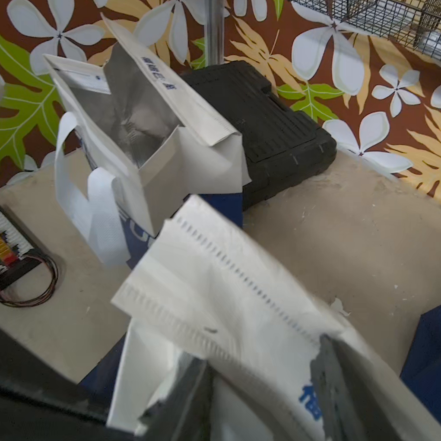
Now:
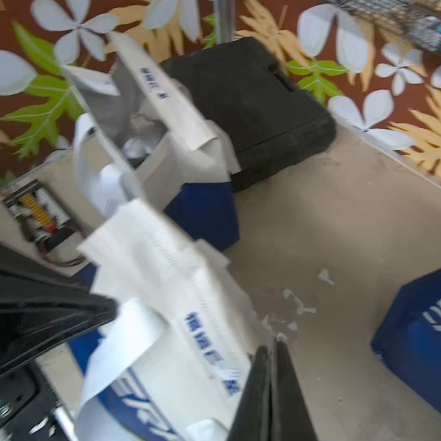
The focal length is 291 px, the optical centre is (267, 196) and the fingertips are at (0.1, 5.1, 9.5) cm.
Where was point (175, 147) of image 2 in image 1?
[185, 144]
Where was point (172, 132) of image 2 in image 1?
[182, 127]
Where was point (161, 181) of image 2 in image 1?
[163, 190]
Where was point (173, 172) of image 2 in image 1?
[179, 177]
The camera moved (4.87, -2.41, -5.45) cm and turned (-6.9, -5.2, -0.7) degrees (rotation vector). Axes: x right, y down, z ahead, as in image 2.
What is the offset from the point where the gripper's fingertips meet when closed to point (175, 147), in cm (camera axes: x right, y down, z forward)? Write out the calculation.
Match in image 1: (185, 144)
Lens distortion: small
Without the rotation = (185, 144) rotated by (6.9, 5.2, 0.7) degrees = (212, 108)
Parallax in y = 108 − 147 = -39 px
Pixels from centre = 108 − 196 = -88 px
Depth = (focal length × move down − pixels from centre × move ahead) ÷ parallax = (291 × (-2.41) − (-88) × (-5.45)) ÷ (-39) = (-701.31 − 479.6) ÷ (-39) = -1180.91 ÷ (-39) = 30.3 cm
Right of the camera ≈ -9.6 cm
Down from the camera ≈ -4.7 cm
Offset = (right, down, depth) − fingertips = (-9.6, -4.7, 30.3) − (0.1, 5.1, 9.5) = (-9.7, -9.8, 20.8) cm
Between the fingers? no
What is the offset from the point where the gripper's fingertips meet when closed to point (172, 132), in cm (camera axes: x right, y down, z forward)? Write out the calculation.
Match in image 1: (182, 127)
Lens distortion: small
Without the rotation = (182, 127) rotated by (6.9, 5.2, 0.7) degrees = (209, 90)
Parallax in y = 90 − 132 = -42 px
Pixels from centre = 90 − 196 = -106 px
Depth = (focal length × move down − pixels from centre × move ahead) ÷ parallax = (291 × (-2.41) − (-106) × (-5.45)) ÷ (-42) = (-701.31 − 577.7) ÷ (-42) = -1279.01 ÷ (-42) = 30.5 cm
Right of the camera ≈ -10.0 cm
Down from the camera ≈ -6.2 cm
Offset = (right, down, depth) − fingertips = (-10.0, -6.2, 30.5) − (0.1, 5.1, 9.5) = (-10.1, -11.3, 21.0) cm
Between the fingers? no
